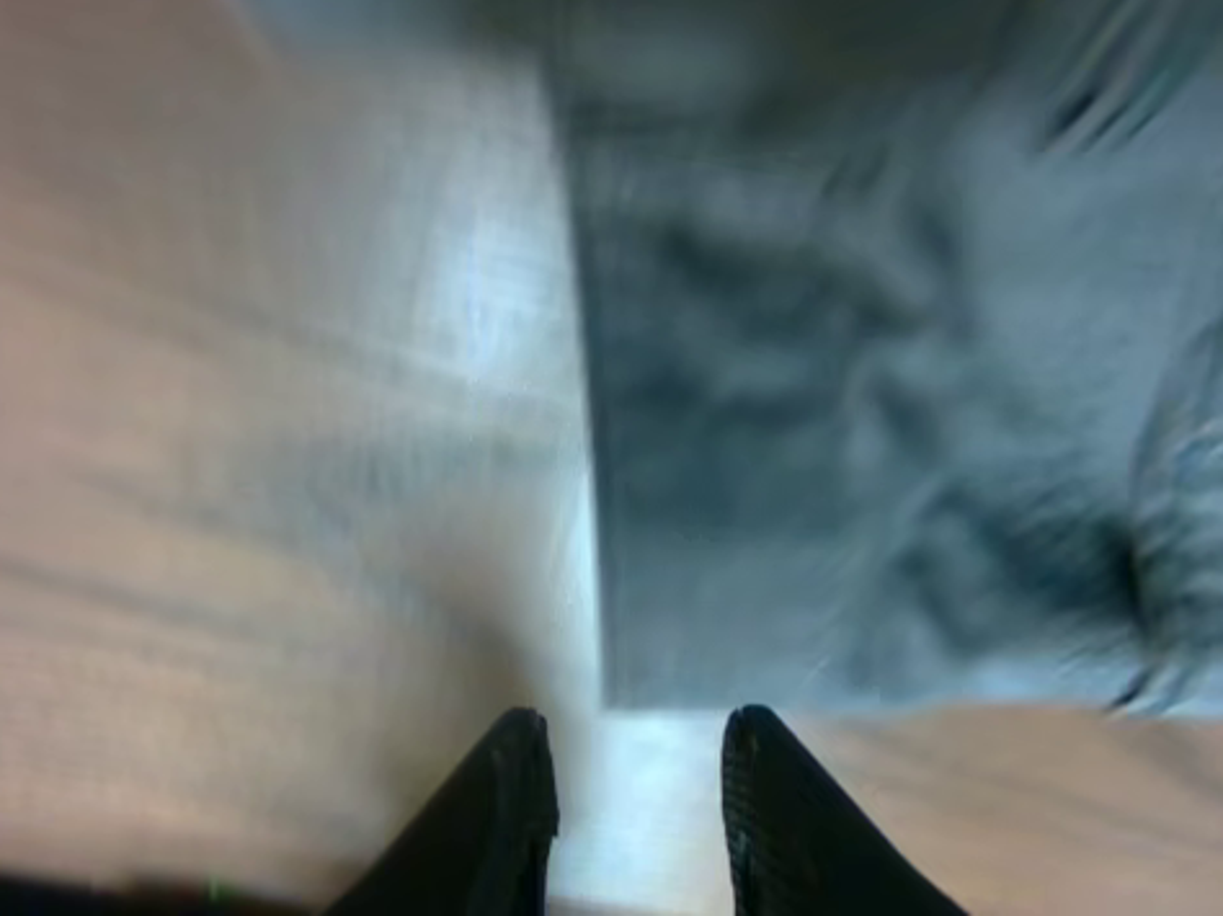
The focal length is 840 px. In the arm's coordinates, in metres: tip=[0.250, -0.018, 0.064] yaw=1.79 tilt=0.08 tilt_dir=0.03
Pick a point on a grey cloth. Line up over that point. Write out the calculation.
Grey cloth: at (1020, 236)
Going straight down, the gripper lands at: (640, 424)
Gap right in the image ≈ 0.063 m
Gap up in the image ≈ 0.038 m
Image right, in the arm's axes = (cos(yaw), sin(yaw)) = (cos(1.79), sin(1.79)) = (-0.217, 0.976)
Image up, in the arm's axes = (-sin(yaw), cos(yaw)) = (-0.976, -0.217)
Move = gap right × image right + gap up × image up = 0.063 × (-0.217, 0.976) + 0.038 × (-0.976, -0.217) = (-0.051, 0.053) m
Target = tip + move = (0.250, -0.018) + (-0.051, 0.053) = (0.199, 0.035) m
Length of the move = √((-0.051)² + 0.053²) = 0.074 m
Already lined up (within 0.02 m)? 0.074 ≥ 0.02, so no
